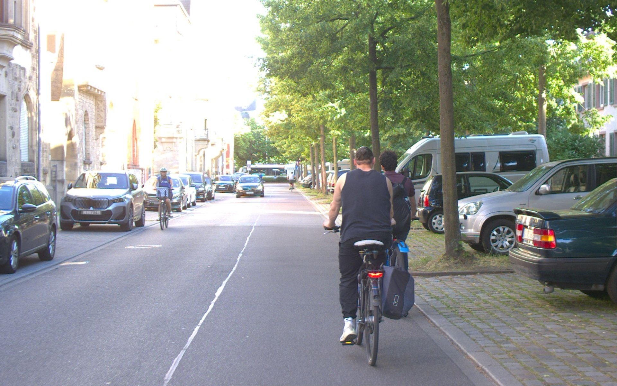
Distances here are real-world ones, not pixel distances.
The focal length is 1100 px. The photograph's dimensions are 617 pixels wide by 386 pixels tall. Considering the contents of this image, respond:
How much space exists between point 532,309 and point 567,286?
0.75 m

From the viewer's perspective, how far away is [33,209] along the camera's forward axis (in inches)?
702

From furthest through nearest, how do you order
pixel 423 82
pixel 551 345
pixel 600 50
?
pixel 600 50 → pixel 423 82 → pixel 551 345

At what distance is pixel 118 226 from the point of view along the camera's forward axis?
100ft

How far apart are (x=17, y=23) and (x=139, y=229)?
661cm

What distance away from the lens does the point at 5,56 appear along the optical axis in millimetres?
30216

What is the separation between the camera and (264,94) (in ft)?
217

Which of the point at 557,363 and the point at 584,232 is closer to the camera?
the point at 557,363

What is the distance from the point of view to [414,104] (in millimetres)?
28165

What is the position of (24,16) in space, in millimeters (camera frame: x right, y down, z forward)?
(-7856, -4769, 30733)

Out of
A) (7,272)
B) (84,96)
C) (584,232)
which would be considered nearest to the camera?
(584,232)

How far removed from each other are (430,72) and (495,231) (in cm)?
1069

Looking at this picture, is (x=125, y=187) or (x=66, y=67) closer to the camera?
(x=125, y=187)

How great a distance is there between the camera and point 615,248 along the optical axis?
11433 mm

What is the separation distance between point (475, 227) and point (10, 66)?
1667 cm

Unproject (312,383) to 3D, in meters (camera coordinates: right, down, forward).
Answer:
(0.05, 1.42, 8.06)

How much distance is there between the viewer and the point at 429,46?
27219mm

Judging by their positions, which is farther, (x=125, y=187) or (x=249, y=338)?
(x=125, y=187)

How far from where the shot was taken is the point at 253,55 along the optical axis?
28088mm

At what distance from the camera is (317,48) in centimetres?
2813

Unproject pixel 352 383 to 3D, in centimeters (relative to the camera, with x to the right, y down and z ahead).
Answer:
(33, 141, 802)

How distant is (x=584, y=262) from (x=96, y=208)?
18.9 m

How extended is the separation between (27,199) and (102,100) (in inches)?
1122
